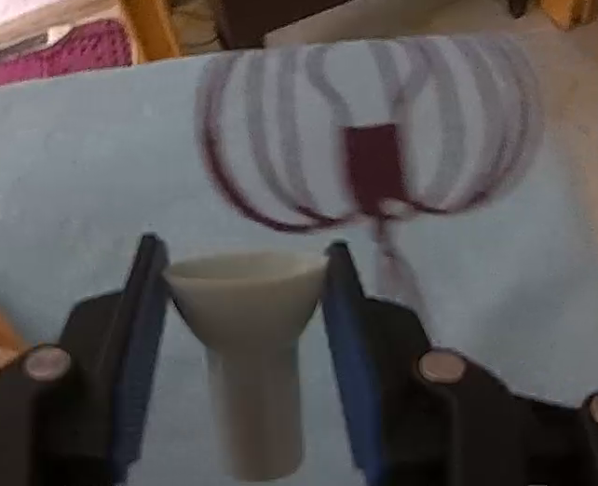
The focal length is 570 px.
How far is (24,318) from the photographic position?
0.667 feet

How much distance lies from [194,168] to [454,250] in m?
0.107

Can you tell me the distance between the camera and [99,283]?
0.208 m

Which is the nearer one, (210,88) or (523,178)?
(523,178)

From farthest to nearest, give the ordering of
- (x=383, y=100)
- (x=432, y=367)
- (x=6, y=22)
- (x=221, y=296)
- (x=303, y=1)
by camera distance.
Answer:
(x=6, y=22) → (x=303, y=1) → (x=383, y=100) → (x=221, y=296) → (x=432, y=367)

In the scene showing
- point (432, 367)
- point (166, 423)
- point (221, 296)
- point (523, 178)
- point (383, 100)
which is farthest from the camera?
point (383, 100)

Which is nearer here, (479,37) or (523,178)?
(523,178)

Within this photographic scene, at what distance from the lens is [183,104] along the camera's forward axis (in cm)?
24.5

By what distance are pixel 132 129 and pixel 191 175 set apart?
0.041 metres

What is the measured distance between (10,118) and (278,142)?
0.459ft

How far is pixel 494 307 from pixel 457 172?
0.056 meters

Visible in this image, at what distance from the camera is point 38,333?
20.0 centimetres

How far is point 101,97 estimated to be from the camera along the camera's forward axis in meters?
0.255

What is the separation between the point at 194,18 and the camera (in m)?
1.331

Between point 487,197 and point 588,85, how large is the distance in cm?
119.7

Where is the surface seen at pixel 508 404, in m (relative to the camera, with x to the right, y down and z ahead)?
(0.030, 0.024, 0.076)

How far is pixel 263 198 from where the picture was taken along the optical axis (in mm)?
218

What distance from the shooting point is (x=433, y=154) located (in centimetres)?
21.8

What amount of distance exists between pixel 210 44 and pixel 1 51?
58.0cm

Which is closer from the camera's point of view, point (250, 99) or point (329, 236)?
point (329, 236)

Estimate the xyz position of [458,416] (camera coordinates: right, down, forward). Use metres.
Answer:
(0.022, 0.024, 0.074)

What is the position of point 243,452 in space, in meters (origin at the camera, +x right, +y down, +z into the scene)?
(-0.011, 0.045, 0.115)

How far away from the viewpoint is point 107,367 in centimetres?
8.4
